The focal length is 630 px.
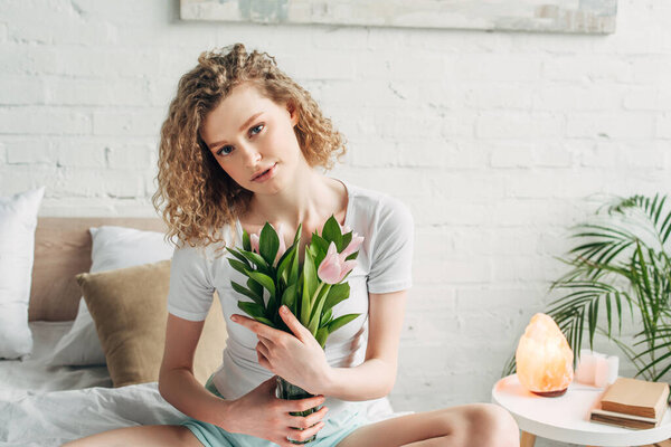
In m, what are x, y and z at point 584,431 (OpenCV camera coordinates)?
(0.62, 0.52, 1.57)

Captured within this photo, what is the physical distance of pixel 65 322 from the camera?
2.07 meters

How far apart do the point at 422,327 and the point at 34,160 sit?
1.44m

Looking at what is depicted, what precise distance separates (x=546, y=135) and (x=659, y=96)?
436 millimetres

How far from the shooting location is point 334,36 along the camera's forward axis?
6.87 ft

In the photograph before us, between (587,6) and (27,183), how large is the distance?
1978 mm

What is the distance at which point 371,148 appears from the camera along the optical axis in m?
2.16

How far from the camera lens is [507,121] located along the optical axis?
220 centimetres

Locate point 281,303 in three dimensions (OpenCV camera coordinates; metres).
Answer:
(-0.09, 0.13, 1.04)

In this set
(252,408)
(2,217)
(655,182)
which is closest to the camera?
(252,408)

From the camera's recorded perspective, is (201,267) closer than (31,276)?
Yes

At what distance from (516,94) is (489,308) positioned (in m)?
0.77

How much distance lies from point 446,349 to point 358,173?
28.3 inches

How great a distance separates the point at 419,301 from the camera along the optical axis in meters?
2.25

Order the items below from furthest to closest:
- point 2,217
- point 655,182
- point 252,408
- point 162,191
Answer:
point 655,182 > point 2,217 > point 162,191 > point 252,408

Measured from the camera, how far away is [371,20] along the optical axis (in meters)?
2.07

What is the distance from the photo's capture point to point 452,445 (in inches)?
42.2

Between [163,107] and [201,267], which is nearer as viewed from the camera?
[201,267]

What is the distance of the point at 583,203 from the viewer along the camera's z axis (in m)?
2.26

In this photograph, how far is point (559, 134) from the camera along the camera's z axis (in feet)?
7.30

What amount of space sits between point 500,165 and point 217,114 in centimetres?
132

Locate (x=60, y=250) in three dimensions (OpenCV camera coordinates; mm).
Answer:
(-906, 90, 2072)

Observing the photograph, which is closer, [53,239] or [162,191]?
[162,191]
